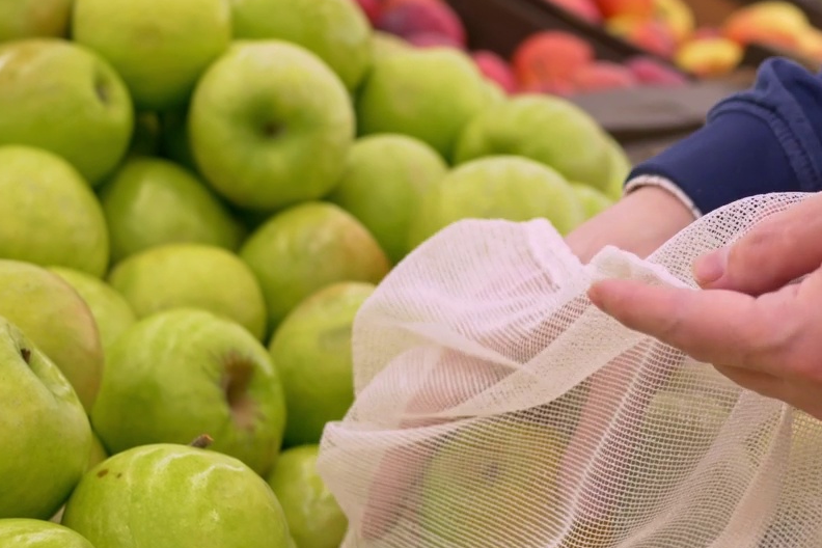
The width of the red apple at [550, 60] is 7 cm.
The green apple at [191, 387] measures 8 cm across.
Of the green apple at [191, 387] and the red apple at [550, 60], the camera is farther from the red apple.
